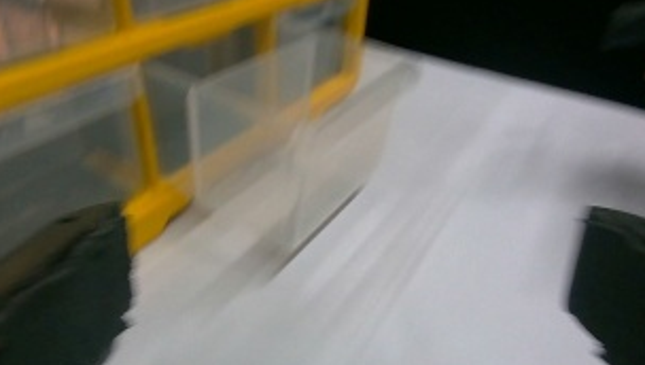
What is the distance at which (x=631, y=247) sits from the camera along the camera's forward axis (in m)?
0.076

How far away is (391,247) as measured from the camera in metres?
0.293

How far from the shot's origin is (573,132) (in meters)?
0.450

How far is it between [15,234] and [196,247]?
0.096 metres

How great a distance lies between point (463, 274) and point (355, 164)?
0.094 meters

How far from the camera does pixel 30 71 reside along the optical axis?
0.186 meters

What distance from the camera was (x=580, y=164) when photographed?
0.402m

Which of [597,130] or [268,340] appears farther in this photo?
[597,130]

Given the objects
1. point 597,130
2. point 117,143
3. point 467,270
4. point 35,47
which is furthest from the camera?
point 597,130

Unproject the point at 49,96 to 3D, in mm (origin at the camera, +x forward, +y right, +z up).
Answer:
(196, -118, 37)

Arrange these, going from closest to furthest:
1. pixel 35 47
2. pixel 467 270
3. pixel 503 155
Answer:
1. pixel 35 47
2. pixel 467 270
3. pixel 503 155

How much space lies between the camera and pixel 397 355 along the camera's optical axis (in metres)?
0.228

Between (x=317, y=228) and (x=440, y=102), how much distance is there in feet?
0.795

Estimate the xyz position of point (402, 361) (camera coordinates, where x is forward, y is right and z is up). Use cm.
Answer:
(22.5, 3.9, -8.9)

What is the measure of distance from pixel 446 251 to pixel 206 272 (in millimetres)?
150

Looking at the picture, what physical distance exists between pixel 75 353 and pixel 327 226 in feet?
0.790

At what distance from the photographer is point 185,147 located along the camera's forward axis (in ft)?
0.829

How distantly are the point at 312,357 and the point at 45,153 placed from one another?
6.32 inches

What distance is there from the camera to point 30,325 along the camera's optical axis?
0.058 metres

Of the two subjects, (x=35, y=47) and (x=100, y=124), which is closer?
(x=35, y=47)

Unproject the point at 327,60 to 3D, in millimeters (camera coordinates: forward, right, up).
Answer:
(312, 3, 81)

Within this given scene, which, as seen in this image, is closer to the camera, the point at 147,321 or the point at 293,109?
the point at 147,321

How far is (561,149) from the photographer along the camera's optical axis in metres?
0.420
